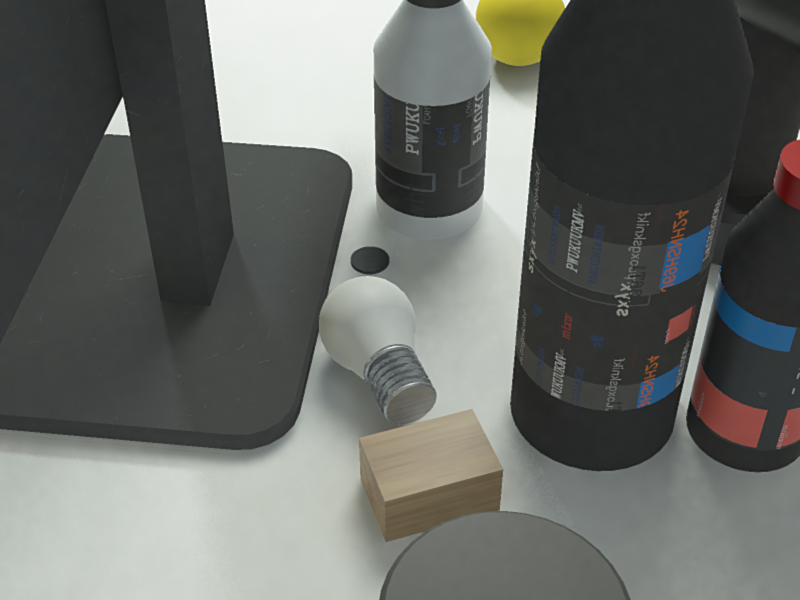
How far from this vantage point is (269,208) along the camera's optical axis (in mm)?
663

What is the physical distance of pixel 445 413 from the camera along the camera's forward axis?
56.9 centimetres

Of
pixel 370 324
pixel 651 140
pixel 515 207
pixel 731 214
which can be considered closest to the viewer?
pixel 651 140

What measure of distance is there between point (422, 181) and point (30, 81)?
0.809 ft

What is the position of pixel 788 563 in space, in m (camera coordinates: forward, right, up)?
(0.508, 0.160, -0.109)

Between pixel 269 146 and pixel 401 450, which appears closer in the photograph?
pixel 401 450

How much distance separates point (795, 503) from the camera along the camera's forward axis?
1.742 feet

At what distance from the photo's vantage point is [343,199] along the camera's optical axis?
66.9 centimetres

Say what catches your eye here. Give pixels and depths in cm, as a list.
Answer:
- coin [369,260]: 64.4 cm
- block [429,473]: 50.8 cm

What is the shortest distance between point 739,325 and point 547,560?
17.4cm

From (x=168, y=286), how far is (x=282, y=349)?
0.219 feet

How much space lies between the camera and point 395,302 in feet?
1.851

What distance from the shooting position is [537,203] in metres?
0.474

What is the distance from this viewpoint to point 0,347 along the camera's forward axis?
1.925ft

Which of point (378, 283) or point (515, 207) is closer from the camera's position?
point (378, 283)

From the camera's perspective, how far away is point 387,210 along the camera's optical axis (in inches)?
25.98

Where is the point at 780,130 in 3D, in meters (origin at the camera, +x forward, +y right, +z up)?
(0.604, 0.186, 0.083)

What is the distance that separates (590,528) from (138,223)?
291 mm
